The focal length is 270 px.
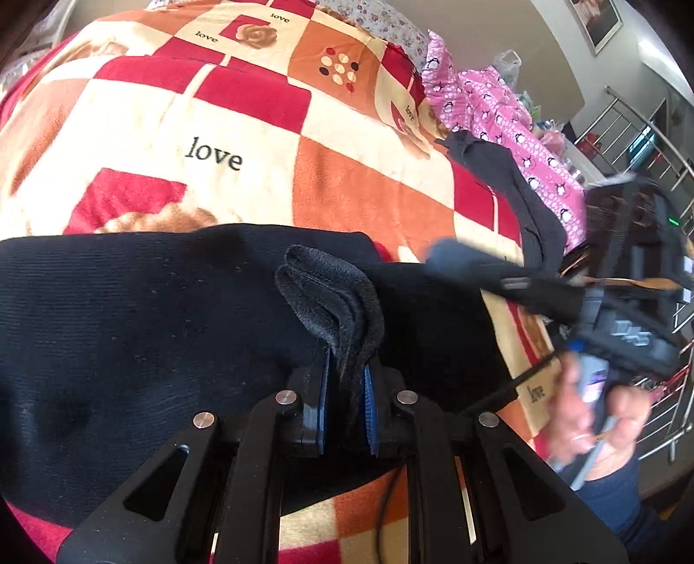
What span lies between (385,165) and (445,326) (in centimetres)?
22.9

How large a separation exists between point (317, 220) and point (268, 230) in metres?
0.080

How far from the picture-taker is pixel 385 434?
0.067 metres

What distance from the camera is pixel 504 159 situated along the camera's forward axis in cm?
73.6

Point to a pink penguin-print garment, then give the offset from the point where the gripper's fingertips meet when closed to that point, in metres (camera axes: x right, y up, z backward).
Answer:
(499,112), offset (0.720, 0.826, -0.764)

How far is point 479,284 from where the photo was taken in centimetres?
10.2

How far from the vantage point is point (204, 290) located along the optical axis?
11.1 cm

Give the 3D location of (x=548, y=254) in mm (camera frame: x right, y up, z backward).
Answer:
(646, 90, -660)

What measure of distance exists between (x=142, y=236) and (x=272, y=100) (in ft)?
0.701

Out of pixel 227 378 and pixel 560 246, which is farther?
pixel 560 246

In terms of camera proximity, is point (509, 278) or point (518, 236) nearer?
point (509, 278)

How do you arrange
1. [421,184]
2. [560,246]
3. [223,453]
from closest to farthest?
[223,453], [421,184], [560,246]

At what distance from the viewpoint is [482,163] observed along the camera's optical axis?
2.411ft

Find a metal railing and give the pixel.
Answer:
[642, 129]

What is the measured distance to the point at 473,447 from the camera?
0.191 ft

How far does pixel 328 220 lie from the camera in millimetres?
234

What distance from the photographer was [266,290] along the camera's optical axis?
132 mm

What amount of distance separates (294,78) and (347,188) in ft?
1.153

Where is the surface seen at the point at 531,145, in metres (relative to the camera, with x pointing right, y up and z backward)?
(0.772, 0.564, -0.787)
